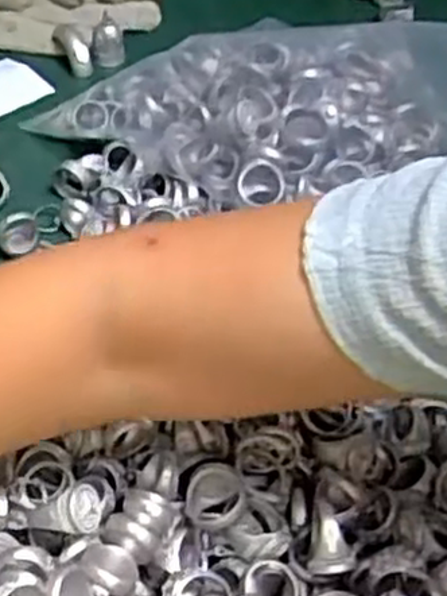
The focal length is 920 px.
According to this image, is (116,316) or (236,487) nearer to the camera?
(116,316)

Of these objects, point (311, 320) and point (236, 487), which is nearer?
point (311, 320)

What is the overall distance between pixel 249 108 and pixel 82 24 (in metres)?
0.223

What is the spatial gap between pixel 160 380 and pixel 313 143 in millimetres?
224

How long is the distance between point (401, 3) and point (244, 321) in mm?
497

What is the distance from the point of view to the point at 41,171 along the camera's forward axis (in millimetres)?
572

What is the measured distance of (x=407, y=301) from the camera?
28.7 cm

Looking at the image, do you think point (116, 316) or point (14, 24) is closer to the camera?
point (116, 316)

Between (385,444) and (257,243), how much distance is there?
6.00 inches

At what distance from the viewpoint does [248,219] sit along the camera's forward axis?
333mm

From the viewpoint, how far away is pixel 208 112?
53.8cm

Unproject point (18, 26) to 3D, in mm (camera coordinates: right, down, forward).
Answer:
(-150, -199, 654)

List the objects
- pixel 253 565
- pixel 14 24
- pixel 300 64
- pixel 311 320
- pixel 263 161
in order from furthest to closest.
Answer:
1. pixel 14 24
2. pixel 300 64
3. pixel 263 161
4. pixel 253 565
5. pixel 311 320

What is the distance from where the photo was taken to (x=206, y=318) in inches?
12.24

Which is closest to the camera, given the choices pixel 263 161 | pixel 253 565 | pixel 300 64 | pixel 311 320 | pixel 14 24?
pixel 311 320

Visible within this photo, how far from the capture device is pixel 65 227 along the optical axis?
0.518 meters

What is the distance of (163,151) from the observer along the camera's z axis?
52.1 cm

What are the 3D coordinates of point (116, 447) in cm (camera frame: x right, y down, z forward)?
(-4.8, 6.6, 40.6)

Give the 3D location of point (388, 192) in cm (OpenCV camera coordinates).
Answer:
(5.3, -3.5, 30.6)

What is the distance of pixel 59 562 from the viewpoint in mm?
354

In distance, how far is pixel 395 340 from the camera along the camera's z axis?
0.958 ft

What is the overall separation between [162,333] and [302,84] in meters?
0.278

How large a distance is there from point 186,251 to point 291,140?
212 mm
